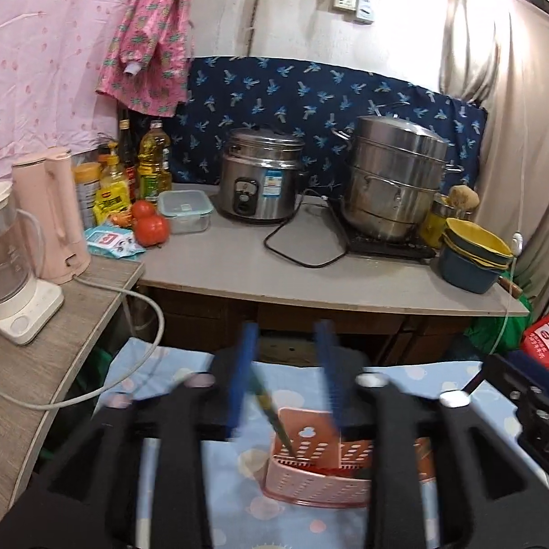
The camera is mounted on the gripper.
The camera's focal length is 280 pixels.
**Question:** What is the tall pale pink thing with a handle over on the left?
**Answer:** It looks like an electric kettle.

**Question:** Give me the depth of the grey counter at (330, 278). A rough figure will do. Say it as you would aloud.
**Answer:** sixty-two centimetres

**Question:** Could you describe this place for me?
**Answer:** This is a home cooking area with a counter set against a dark blue cloth printed with birds, holding cooking appliances, bottles and some produce. A lower surface in front is covered by a light blue dotted cloth, with a holder on it. Black gripper parts fill the bottom of the view, and curtains hang on the right.

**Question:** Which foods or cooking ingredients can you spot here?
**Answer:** Tomatoes and bottles of cooking oil or sauce.

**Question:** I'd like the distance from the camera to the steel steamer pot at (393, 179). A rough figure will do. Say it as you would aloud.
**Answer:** sixty-four centimetres

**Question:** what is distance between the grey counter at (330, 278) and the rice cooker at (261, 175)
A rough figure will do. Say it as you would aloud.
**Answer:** thirty-three centimetres

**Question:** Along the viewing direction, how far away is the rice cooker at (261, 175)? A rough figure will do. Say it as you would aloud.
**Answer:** seventy-two centimetres

